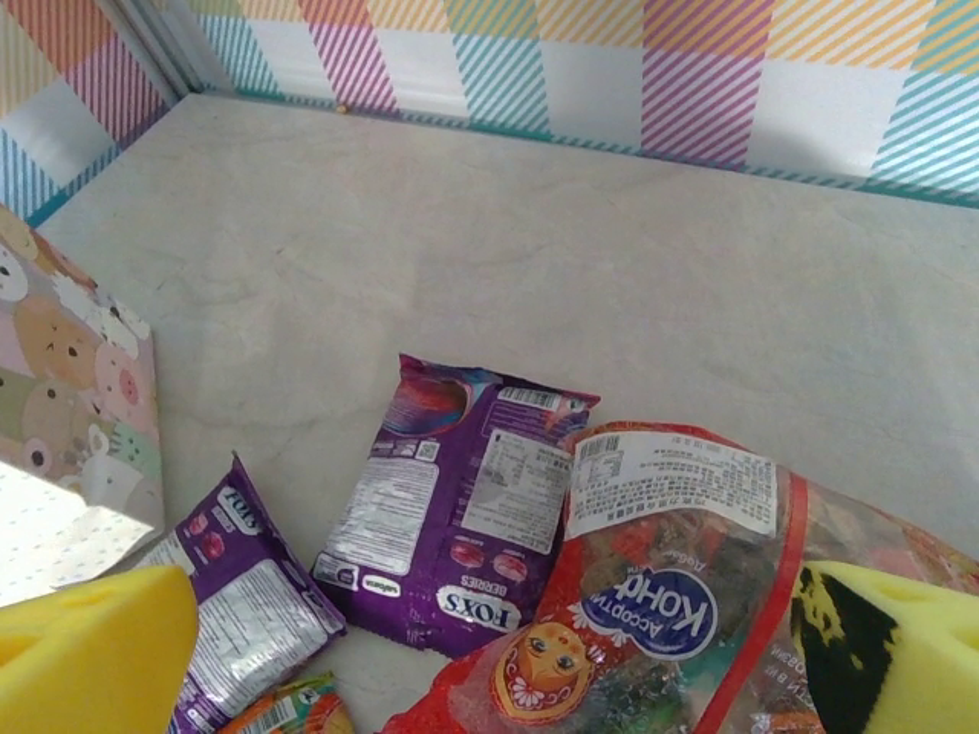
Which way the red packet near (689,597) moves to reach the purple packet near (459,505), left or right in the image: left.
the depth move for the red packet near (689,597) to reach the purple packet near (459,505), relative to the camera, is farther
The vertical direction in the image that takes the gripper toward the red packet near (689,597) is down.
